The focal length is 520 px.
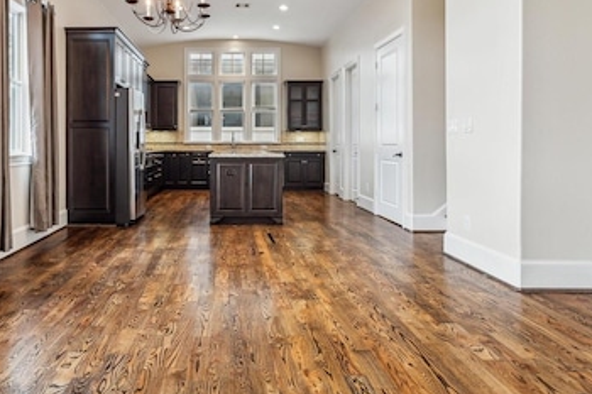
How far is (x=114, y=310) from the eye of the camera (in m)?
3.01

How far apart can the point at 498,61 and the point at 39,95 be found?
3.95 m

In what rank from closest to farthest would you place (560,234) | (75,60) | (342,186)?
1. (560,234)
2. (75,60)
3. (342,186)

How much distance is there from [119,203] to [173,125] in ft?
18.4

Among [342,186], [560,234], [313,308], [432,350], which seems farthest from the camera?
[342,186]

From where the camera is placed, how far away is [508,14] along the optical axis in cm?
376

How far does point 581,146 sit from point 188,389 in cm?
307

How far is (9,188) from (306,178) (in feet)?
25.8

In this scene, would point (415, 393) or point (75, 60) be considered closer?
point (415, 393)

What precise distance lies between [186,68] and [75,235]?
669 centimetres

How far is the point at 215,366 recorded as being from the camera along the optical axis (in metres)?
2.34

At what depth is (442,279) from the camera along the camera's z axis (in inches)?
157

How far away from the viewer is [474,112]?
14.1ft

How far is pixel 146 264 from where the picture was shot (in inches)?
163

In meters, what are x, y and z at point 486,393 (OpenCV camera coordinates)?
(0.73, 0.76, 2.26)

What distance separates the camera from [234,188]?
247 inches

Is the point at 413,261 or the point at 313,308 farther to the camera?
the point at 413,261

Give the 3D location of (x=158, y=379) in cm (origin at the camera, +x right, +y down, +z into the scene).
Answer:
(-58, 75, 219)

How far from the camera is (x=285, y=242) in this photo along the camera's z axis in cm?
525

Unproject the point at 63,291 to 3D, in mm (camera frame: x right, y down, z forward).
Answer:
(-1544, 625, 3323)

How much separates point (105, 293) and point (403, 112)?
4237mm

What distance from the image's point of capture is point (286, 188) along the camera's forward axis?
1138cm

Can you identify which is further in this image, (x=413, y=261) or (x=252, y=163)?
(x=252, y=163)
